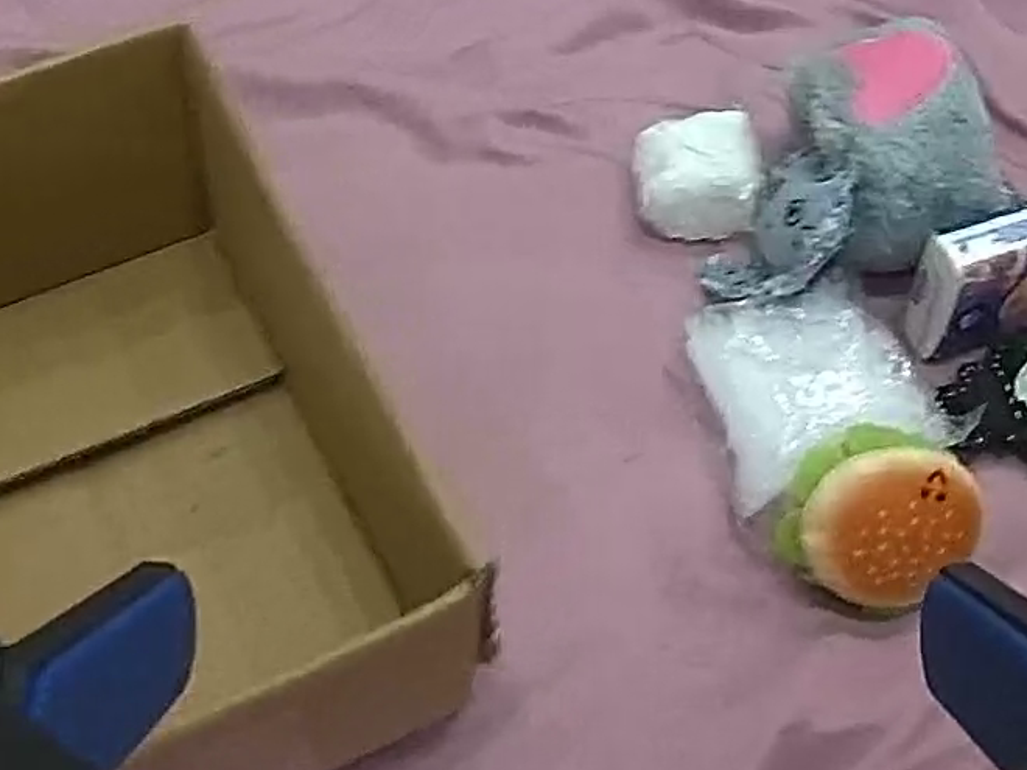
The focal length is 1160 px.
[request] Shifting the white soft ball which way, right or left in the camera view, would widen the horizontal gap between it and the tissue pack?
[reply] Left.
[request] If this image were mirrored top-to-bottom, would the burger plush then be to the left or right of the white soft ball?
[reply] Right.
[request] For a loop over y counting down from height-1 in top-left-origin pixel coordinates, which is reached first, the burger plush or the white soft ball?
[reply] The burger plush.
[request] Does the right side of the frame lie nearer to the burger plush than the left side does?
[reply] Yes.
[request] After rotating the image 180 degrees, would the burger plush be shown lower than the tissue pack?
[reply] No.
